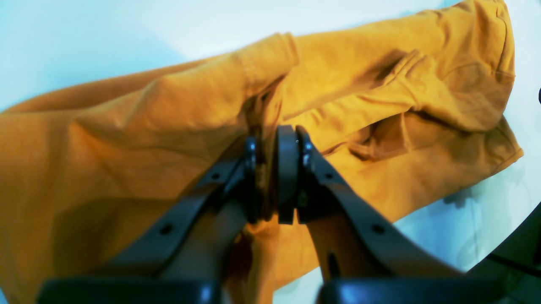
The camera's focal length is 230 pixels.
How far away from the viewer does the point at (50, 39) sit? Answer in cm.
12 centimetres
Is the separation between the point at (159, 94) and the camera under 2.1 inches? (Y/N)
N
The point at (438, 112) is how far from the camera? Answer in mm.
178 millimetres
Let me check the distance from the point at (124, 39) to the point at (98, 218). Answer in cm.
10 centimetres
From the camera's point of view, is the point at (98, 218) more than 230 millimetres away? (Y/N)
N
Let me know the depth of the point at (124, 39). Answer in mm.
134 millimetres
